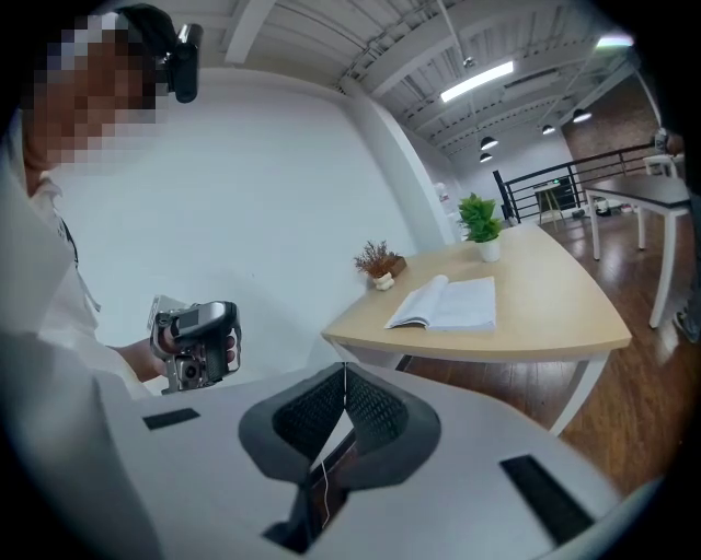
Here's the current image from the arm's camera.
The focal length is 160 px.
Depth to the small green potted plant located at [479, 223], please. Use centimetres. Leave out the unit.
53.2
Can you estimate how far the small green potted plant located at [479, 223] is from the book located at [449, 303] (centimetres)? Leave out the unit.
35.5
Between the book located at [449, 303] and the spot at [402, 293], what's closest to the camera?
book located at [449, 303]
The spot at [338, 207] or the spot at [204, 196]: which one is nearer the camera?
spot at [204, 196]
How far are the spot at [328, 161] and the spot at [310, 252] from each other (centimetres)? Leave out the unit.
77.0
